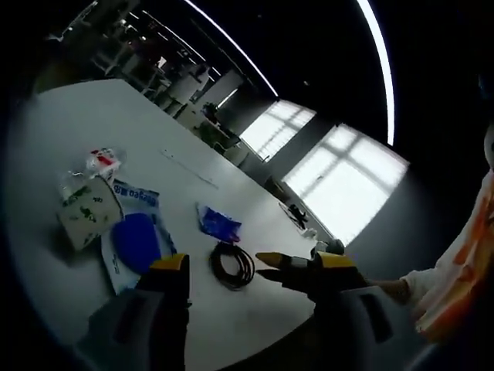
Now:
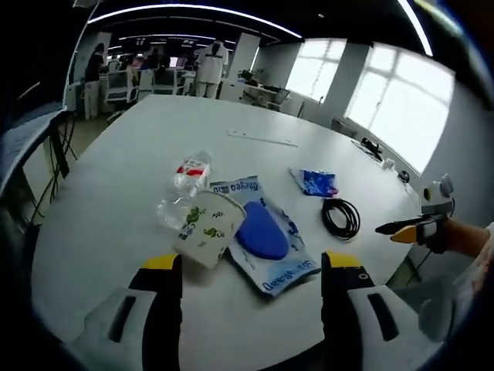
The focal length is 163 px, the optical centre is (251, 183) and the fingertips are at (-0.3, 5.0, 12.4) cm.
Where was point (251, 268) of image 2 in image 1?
[114, 270]
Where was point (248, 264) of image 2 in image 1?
[113, 266]
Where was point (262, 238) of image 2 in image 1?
[136, 249]
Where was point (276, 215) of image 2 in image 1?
[161, 236]
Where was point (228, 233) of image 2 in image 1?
[100, 222]
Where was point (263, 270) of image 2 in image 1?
[125, 278]
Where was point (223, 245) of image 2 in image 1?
[92, 231]
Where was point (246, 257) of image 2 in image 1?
[114, 259]
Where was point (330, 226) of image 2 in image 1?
[218, 268]
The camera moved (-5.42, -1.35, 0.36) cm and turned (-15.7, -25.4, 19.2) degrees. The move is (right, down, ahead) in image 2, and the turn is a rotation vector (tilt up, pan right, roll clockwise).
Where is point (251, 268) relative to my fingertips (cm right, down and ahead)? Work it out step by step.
In image 1: (114, 270)
Lens distortion: too large to triangulate
Depth by eye ~ 18.9 cm
Right of the camera ~ -0.1 cm
Down from the camera ~ 10.9 cm
From the fingertips = (right, down, depth) - fingertips = (-0.1, 10.9, 18.9) - (-0.3, 5.0, 12.4) = (0.2, 5.9, 6.5) cm
Between the fingers? no
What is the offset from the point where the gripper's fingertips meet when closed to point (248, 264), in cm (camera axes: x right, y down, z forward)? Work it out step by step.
In image 1: (113, 266)
Lens distortion: too large to triangulate
Depth by eye ~ 19.3 cm
Right of the camera ~ -0.4 cm
Down from the camera ~ 10.5 cm
From the fingertips = (right, down, depth) - fingertips = (-0.4, 10.5, 19.3) - (-0.3, 5.0, 12.4) = (-0.1, 5.5, 6.9) cm
Between the fingers? no
